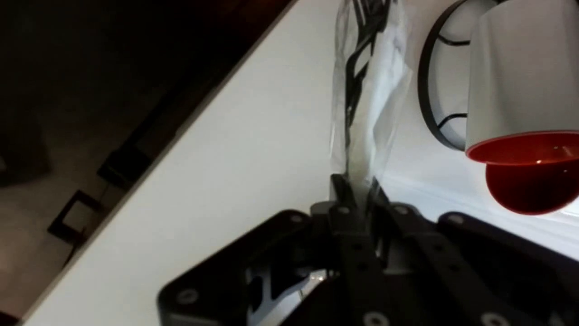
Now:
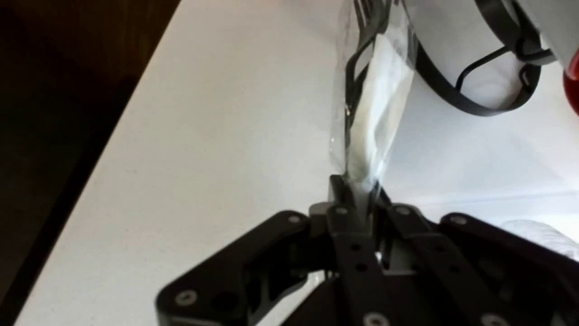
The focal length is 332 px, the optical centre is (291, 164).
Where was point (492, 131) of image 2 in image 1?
[455, 162]
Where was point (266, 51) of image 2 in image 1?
[323, 63]
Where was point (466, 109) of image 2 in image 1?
[441, 141]
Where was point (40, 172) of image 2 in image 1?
[108, 37]
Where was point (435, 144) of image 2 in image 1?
[407, 157]
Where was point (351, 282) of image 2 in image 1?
on the gripper
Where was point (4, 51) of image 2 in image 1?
out of view
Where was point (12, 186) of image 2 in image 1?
[84, 41]
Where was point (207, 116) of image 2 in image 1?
[274, 95]
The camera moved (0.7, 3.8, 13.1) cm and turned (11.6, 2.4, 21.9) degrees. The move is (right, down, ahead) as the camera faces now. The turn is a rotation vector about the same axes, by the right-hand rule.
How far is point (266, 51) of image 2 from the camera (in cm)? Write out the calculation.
Same point in image 1: (323, 63)
Lens distortion: small
Corrected for the turn = (323, 63) rotated by (-11.6, -2.4, -21.9) degrees = (282, 130)
Parallax in y = 130 - 51 = 79 px
Pixels from centre = 130 - 164 = -34 px
Depth = (focal length * move down - pixels from centre * move ahead) / parallax = (332 * 3.8 - (-34) * 13.1) / 79 = (1261.6 - (-445.4)) / 79 = 1707 / 79 = 21.6 cm
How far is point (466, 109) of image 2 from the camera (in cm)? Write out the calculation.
Same point in image 1: (441, 141)
Lens distortion: small
Corrected for the turn = (441, 141) rotated by (-11.6, -2.4, -21.9) degrees = (417, 156)
Parallax in x = 417 - 466 = -49 px
Pixels from centre = 417 - 291 = 126 px
Depth = (focal length * move right - pixels from centre * move ahead) / parallax = (332 * 0.7 - 126 * 13.1) / (-49) = (232.4 - 1650.6) / (-49) = -1418.2 / (-49) = 28.9 cm
